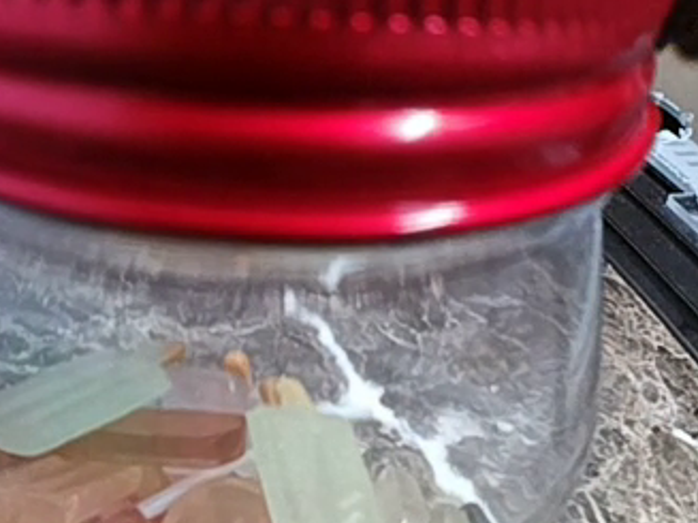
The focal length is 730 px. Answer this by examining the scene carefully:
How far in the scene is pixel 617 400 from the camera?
0.20 meters

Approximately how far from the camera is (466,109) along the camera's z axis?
4.4cm

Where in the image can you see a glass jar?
(220, 366)

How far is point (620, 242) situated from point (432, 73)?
0.26 metres

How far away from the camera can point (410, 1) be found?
3.8 cm

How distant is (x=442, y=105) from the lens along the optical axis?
0.142 ft

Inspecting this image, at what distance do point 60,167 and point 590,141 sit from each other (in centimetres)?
3.6

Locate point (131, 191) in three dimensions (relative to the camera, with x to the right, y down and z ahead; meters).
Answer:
(-0.013, -0.004, 0.042)

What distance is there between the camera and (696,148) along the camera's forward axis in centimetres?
36.8

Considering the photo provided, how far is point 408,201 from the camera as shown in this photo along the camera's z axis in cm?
4.6

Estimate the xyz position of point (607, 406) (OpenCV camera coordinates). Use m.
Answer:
(0.075, 0.042, 0.201)

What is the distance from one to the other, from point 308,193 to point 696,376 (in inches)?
8.34

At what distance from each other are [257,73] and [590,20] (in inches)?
0.86

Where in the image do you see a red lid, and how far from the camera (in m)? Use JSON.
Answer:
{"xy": [242, 22], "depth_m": 0.037}

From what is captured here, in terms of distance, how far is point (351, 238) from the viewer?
0.05 metres

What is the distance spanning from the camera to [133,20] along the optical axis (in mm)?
37

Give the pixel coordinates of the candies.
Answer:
[180,494]
